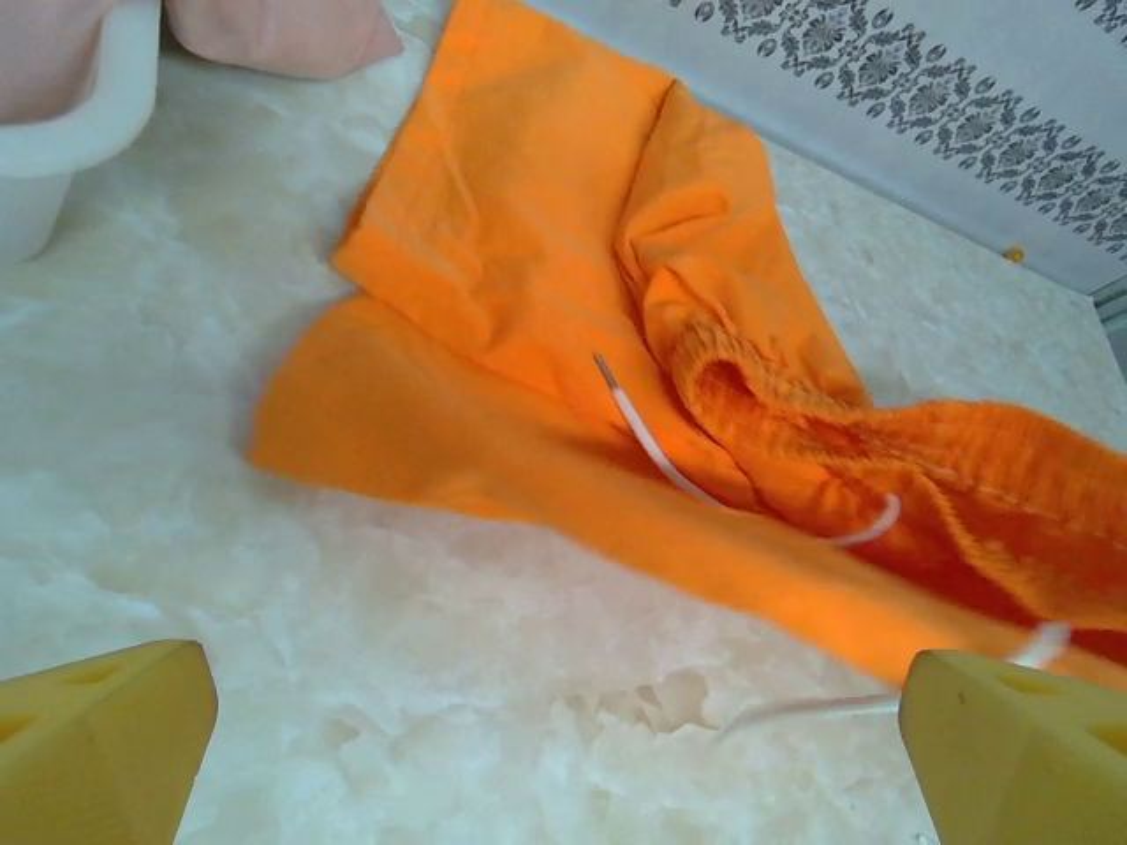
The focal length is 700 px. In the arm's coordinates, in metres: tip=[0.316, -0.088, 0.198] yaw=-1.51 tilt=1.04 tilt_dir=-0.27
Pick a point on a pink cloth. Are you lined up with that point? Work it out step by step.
Pink cloth: pixel (310, 39)
Where the gripper would land if lowered straight down: (297, 750)
Gap right in the picture ≈ -0.056 m
Gap up in the picture ≈ 0.285 m
Picture right, in the arm's axes = (cos(yaw), sin(yaw)) = (cos(-1.51), sin(-1.51)) = (0.061, -0.998)
Picture up, in the arm's axes = (-sin(yaw), cos(yaw)) = (0.998, 0.061)
Move = gap right * picture right + gap up * picture up = -0.056 * (0.061, -0.998) + 0.285 * (0.998, 0.061) = (0.281, 0.073) m
Goal = tip + move = (0.316, -0.088) + (0.281, 0.073) = (0.597, -0.015) m
Length of the move = sqrt(0.281^2 + 0.073^2) = 0.290 m
Lined up (within 0.02 m)? 0.290 >= 0.02, so no
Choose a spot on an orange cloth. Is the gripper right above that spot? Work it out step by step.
Orange cloth: pixel (557, 212)
Where the gripper would land if lowered straight down: (297, 750)
Gap right in the picture ≈ 0.086 m
Gap up in the picture ≈ 0.274 m
Picture right, in the arm's axes = (cos(yaw), sin(yaw)) = (cos(-1.51), sin(-1.51)) = (0.061, -0.998)
Picture up, in the arm's axes = (-sin(yaw), cos(yaw)) = (0.998, 0.061)
Move = gap right * picture right + gap up * picture up = 0.086 * (0.061, -0.998) + 0.274 * (0.998, 0.061) = (0.279, -0.069) m
Goal = tip + move = (0.316, -0.088) + (0.279, -0.069) = (0.595, -0.157) m
Length of the move = sqrt(0.279^2 + (-0.069)^2) = 0.287 m
Lined up (within 0.02 m)? 0.287 >= 0.02, so no
